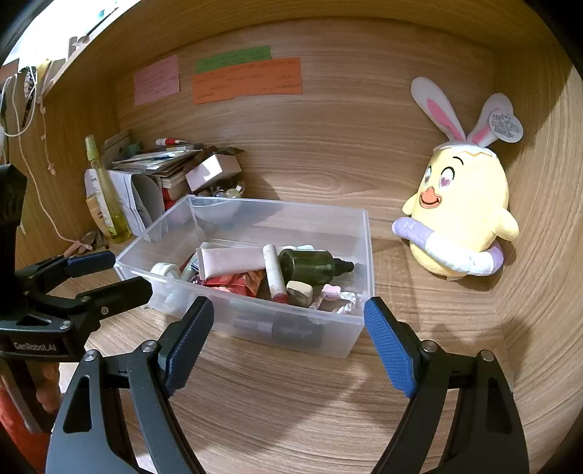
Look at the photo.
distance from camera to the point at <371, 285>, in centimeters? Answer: 16.6 centimeters
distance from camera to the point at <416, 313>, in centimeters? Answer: 22.0 centimeters
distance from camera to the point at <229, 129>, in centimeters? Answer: 36.2 centimeters
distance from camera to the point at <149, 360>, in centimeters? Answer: 6.1 centimeters
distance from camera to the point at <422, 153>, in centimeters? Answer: 29.1 centimeters
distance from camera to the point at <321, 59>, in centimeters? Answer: 25.3 centimeters
